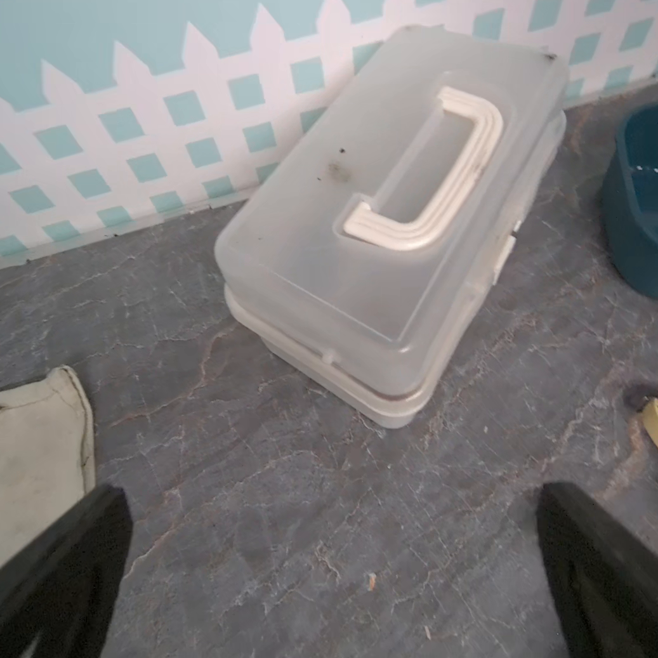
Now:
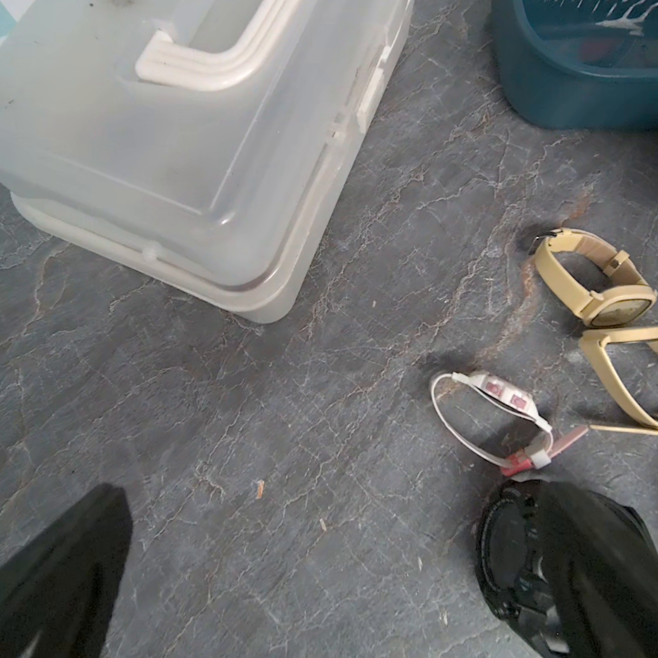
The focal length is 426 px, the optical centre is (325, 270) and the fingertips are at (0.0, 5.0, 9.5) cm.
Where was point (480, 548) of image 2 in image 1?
out of view
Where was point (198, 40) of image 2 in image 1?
[386, 210]
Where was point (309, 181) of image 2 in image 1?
[453, 321]
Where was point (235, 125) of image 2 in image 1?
[413, 278]
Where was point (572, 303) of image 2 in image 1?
out of view
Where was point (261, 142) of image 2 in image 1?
[434, 294]
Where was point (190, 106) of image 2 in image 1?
[378, 258]
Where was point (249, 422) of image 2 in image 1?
[367, 516]
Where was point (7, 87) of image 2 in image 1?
[258, 228]
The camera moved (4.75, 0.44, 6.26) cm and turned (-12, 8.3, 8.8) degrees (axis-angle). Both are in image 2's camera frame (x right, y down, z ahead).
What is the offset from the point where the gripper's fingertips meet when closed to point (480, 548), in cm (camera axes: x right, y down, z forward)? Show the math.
In image 1: out of view, so can't triangulate
Depth by eye ≈ 21.6 cm
Right of the camera ≈ 7.9 cm
Down from the camera ≈ 13.2 cm
From the fingertips = (right, down, depth) − fingertips = (7.9, 13.2, 21.6) − (0.0, 5.0, 9.5) = (7.9, 8.2, 12.1) cm
Would the fingertips close on that exact spot? no
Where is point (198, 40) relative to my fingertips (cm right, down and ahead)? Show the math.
In image 1: (386, 210)
Lens distortion: small
Without the rotation = (386, 210) rotated by (12, -8.3, -8.8) degrees = (308, 112)
Shift in x = 308 − 198 = 110 px
Pixels from centre = 308 − 325 = -17 px
Depth = (focal length × move right − pixels from centre × move ahead) ÷ shift = (426 × 4.75 − (-17) × 6.26) ÷ 110 = (2023.5 − (-106.42)) ÷ 110 = 2129.92 ÷ 110 = 19.4 cm
Right of the camera ≈ -5.8 cm
Down from the camera ≈ -9.8 cm
From the fingertips = (right, down, depth) − fingertips = (-5.8, -9.8, 19.4) − (0.0, 5.0, 9.5) = (-5.8, -14.8, 9.9) cm
Would the fingertips close on that exact spot? no
